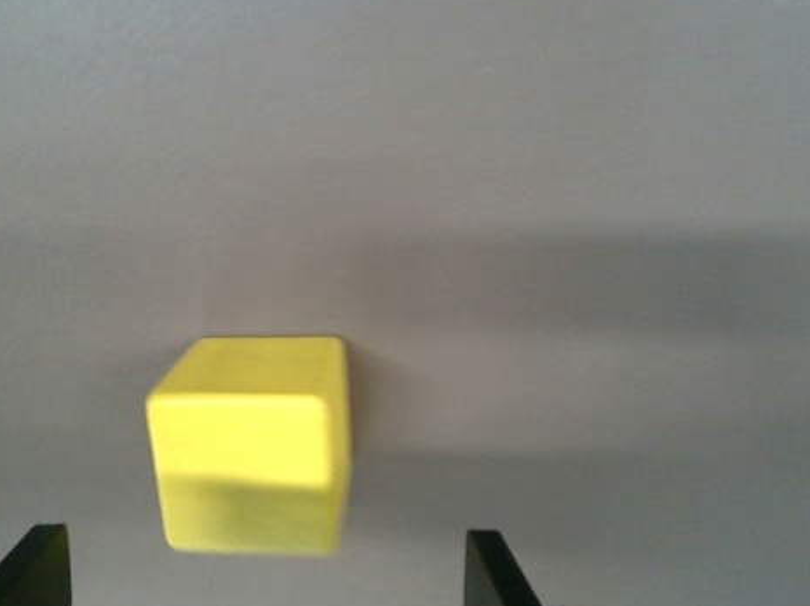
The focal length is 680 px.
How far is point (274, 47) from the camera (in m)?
0.195
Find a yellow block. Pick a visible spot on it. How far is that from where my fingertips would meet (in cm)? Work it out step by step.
Where the fingertips would meet: at (273, 545), depth ≈ 16.4 cm
Yellow block: at (255, 446), depth ≈ 17.1 cm
Forward = object depth - fingertip depth = 17.1 - 16.4 = 0.7 cm
Right of the fingertips ≈ -0.5 cm
Down from the fingertips ≈ -2.3 cm
Total distance = √(forward² + right² + down²) = √(0.7² + (-0.5)² + (-2.3)²) = 2.5 cm
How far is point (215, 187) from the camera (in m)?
0.209
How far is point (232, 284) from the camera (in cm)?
21.7
